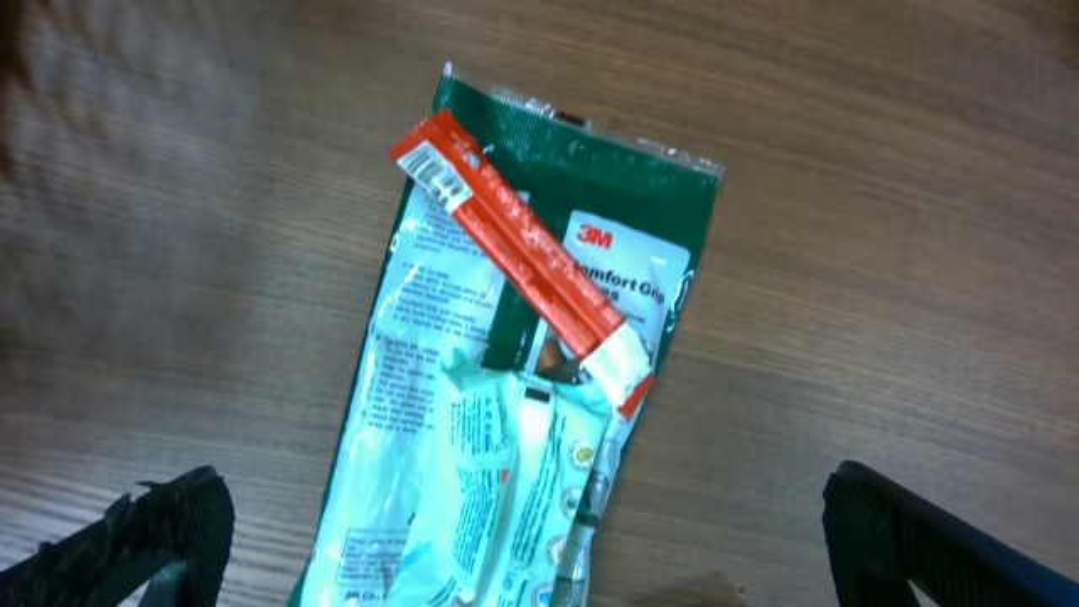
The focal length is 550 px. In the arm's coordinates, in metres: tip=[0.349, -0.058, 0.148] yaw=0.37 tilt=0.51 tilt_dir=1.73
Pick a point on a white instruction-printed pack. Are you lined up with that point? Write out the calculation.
White instruction-printed pack: at (450, 479)
Going straight down, the gripper lands at: (503, 401)
Error right in the image ≈ -0.019 m
Error up in the image ≈ -0.030 m
Image right, in the arm's axes = (cos(yaw), sin(yaw)) = (cos(0.37), sin(0.37)) = (0.932, 0.362)
Image up, in the arm's axes = (-sin(yaw), cos(yaw)) = (-0.362, 0.932)
Move = error right × image right + error up × image up = -0.019 × (0.932, 0.362) + (-0.030) × (-0.362, 0.932) = (-0.007, -0.035) m
Goal = tip + move = (0.349, -0.058) + (-0.007, -0.035) = (0.342, -0.093) m
Length of the move = √((-0.007)² + (-0.035)²) = 0.036 m
Lined up (within 0.02 m)? 0.036 ≥ 0.02, so no
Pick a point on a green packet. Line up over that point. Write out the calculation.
Green packet: at (619, 193)
Going straight down, the gripper lands at: (503, 401)
Error right in the image ≈ 0.055 m
Error up in the image ≈ 0.092 m
Image right, in the arm's axes = (cos(yaw), sin(yaw)) = (cos(0.37), sin(0.37)) = (0.932, 0.362)
Image up, in the arm's axes = (-sin(yaw), cos(yaw)) = (-0.362, 0.932)
Move = error right × image right + error up × image up = 0.055 × (0.932, 0.362) + 0.092 × (-0.362, 0.932) = (0.018, 0.106) m
Goal = tip + move = (0.349, -0.058) + (0.018, 0.106) = (0.367, 0.048) m
Length of the move = √(0.018² + 0.106²) = 0.108 m
Lined up to begin with (within 0.02 m)? 0.108 ≥ 0.02, so no
